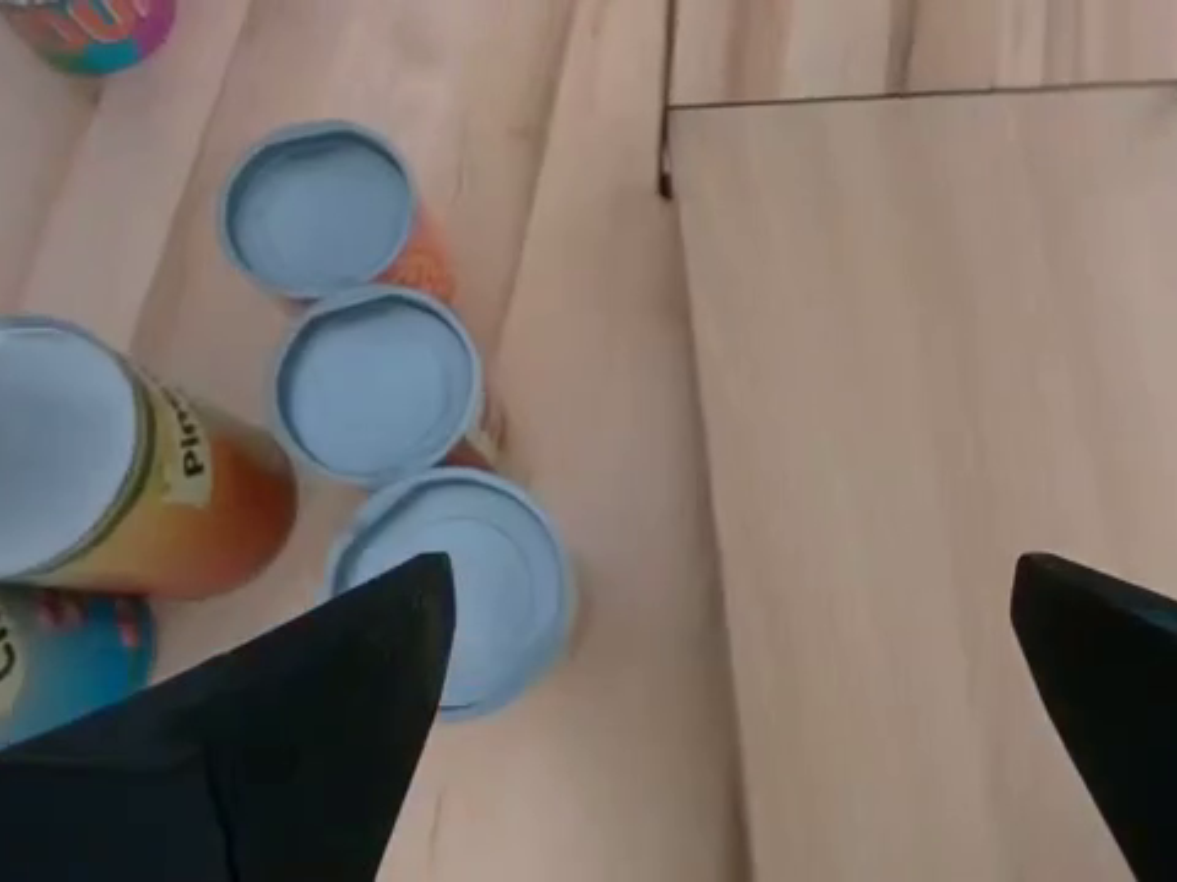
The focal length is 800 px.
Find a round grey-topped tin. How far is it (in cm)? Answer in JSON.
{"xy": [457, 513], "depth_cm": 21.4}
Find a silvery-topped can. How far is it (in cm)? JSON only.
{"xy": [91, 35], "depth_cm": 31.1}
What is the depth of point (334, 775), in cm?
7.6
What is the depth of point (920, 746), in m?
0.239
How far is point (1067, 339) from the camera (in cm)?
27.1
